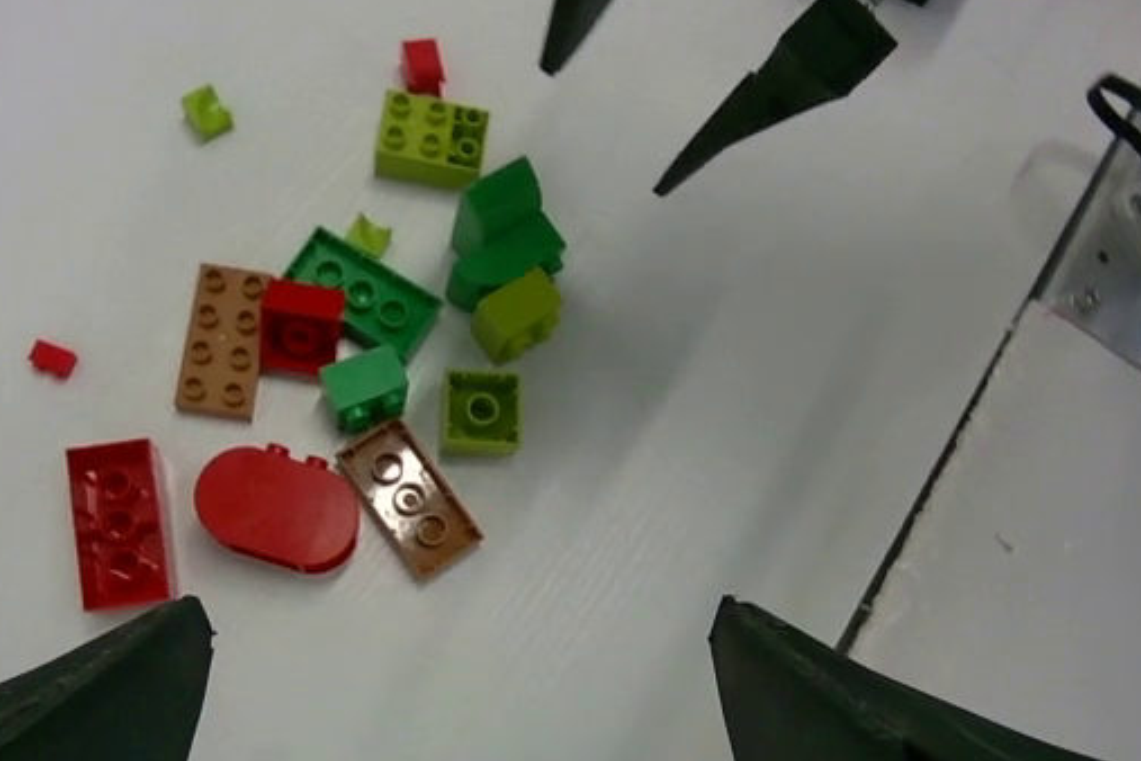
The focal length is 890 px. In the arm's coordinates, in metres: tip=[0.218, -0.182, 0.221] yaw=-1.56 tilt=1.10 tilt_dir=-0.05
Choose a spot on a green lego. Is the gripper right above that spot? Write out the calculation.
Green lego: pixel (390, 309)
Going straight down, the gripper lands at: (417, 676)
Error right in the image ≈ -0.013 m
Error up in the image ≈ 0.155 m
Image right, in the arm's axes = (cos(yaw), sin(yaw)) = (cos(-1.56), sin(-1.56)) = (0.011, -1.000)
Image up, in the arm's axes = (-sin(yaw), cos(yaw)) = (1.000, 0.011)
Move = error right × image right + error up × image up = -0.013 × (0.011, -1.000) + 0.155 × (1.000, 0.011) = (0.155, 0.015) m
Goal = tip + move = (0.218, -0.182) + (0.155, 0.015) = (0.373, -0.167) m
Distance to move = √(0.155² + 0.015²) = 0.156 m
Lined up (within 0.02 m)? 0.156 ≥ 0.02, so no
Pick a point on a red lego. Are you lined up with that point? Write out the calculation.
Red lego: pixel (120, 521)
Going straight down, the gripper lands at: (417, 676)
Error right in the image ≈ -0.115 m
Error up in the image ≈ 0.059 m
Image right, in the arm's axes = (cos(yaw), sin(yaw)) = (cos(-1.56), sin(-1.56)) = (0.011, -1.000)
Image up, in the arm's axes = (-sin(yaw), cos(yaw)) = (1.000, 0.011)
Move = error right × image right + error up × image up = -0.115 × (0.011, -1.000) + 0.059 × (1.000, 0.011) = (0.058, 0.116) m
Goal = tip + move = (0.218, -0.182) + (0.058, 0.116) = (0.276, -0.066) m
Distance to move = √(0.058² + 0.116²) = 0.130 m
Lined up (within 0.02 m)? 0.130 ≥ 0.02, so no
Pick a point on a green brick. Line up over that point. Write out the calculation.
Green brick: pixel (365, 386)
Going straight down, the gripper lands at: (417, 676)
Error right in the image ≈ -0.022 m
Error up in the image ≈ 0.112 m
Image right, in the arm's axes = (cos(yaw), sin(yaw)) = (cos(-1.56), sin(-1.56)) = (0.011, -1.000)
Image up, in the arm's axes = (-sin(yaw), cos(yaw)) = (1.000, 0.011)
Move = error right × image right + error up × image up = -0.022 × (0.011, -1.000) + 0.112 × (1.000, 0.011) = (0.112, 0.023) m
Goal = tip + move = (0.218, -0.182) + (0.112, 0.023) = (0.330, -0.159) m
Distance to move = √(0.112² + 0.023²) = 0.114 m
Lined up to begin with (within 0.02 m)? 0.114 ≥ 0.02, so no
